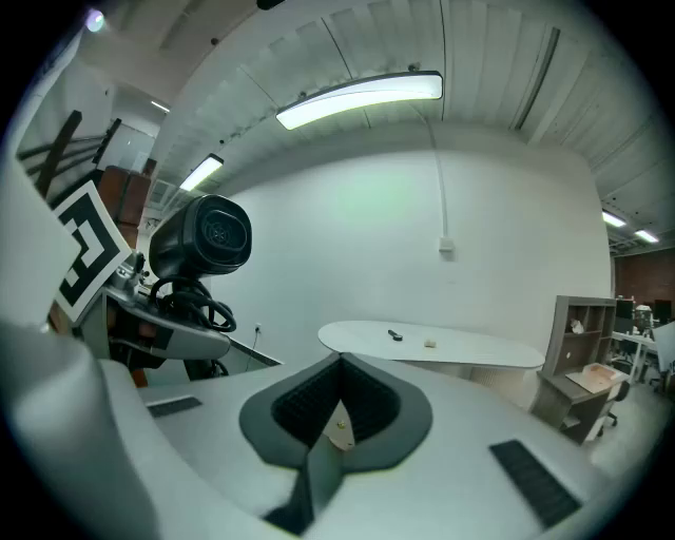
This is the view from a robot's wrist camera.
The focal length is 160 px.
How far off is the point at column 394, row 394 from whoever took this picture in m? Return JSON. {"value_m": 0.06}
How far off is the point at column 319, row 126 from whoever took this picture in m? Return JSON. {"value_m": 1.37}
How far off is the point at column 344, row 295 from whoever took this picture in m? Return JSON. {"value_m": 1.27}
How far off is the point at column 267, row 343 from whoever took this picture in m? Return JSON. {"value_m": 1.58}
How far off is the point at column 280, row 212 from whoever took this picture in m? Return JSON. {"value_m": 1.64}
